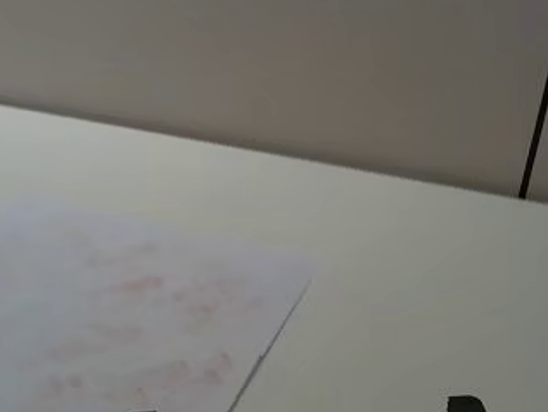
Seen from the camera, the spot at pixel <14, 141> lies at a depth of 0.515 m.
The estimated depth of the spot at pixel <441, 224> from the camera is 0.430 m.
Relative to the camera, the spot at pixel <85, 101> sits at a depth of 0.546 m.
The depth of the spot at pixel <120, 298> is 0.364 m.
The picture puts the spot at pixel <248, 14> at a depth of 0.463 m.
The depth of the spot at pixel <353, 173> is 0.479 m.
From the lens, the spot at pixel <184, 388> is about 0.310 m away.
